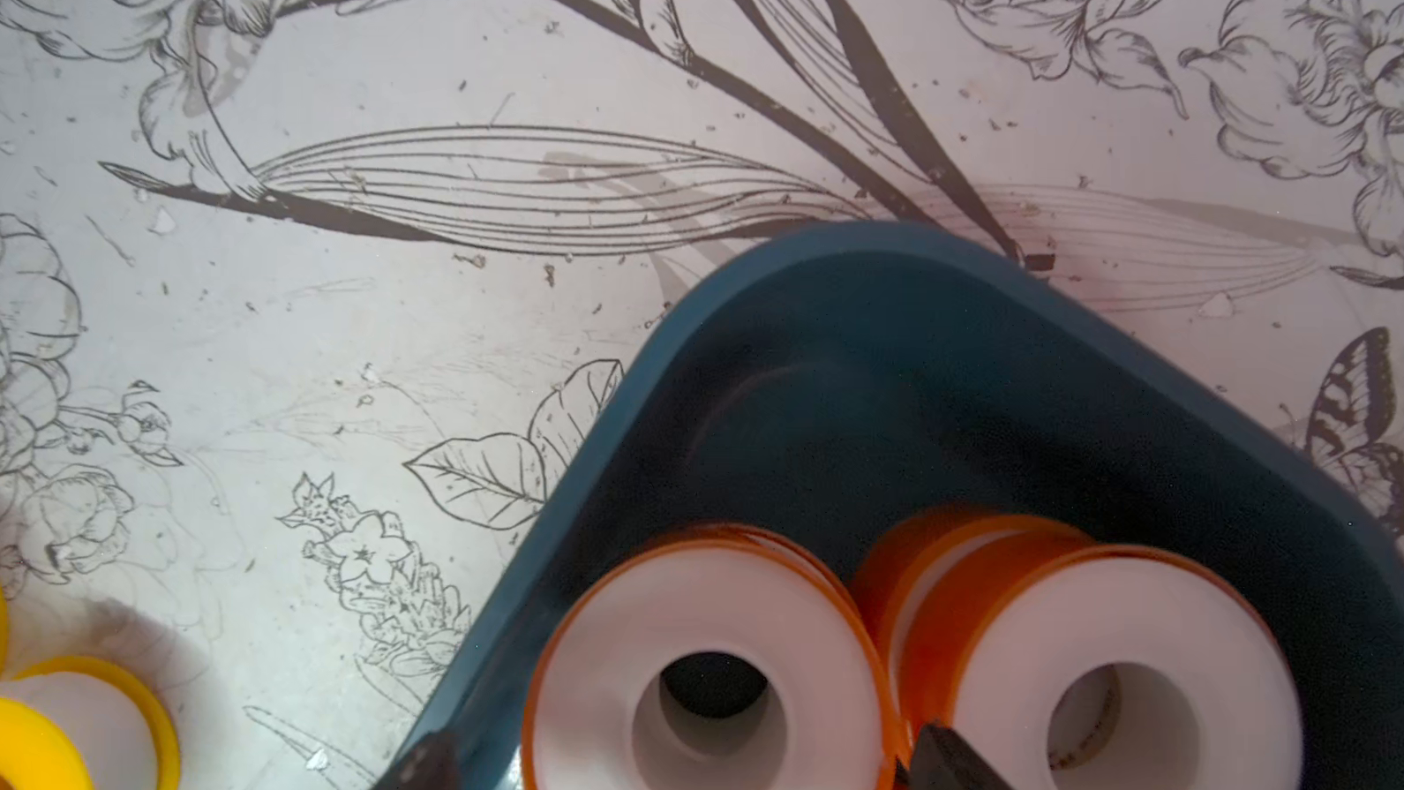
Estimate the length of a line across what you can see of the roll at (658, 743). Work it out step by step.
Real span ≈ 7.2 cm
Edges: (522, 743), (891, 743)
Span in pixels = 891 − 522 = 369 px
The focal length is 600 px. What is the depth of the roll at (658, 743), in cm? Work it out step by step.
Depth = focal length × real span ÷ span in pixels = 600 × 7.2 ÷ 369 = 11.7 cm
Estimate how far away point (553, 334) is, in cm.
17.3
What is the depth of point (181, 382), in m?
0.169
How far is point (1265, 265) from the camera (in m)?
0.180
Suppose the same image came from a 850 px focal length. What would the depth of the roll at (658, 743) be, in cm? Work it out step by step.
Depth = focal length × real span ÷ span in pixels = 850 × 7.2 ÷ 369 = 16.6 cm
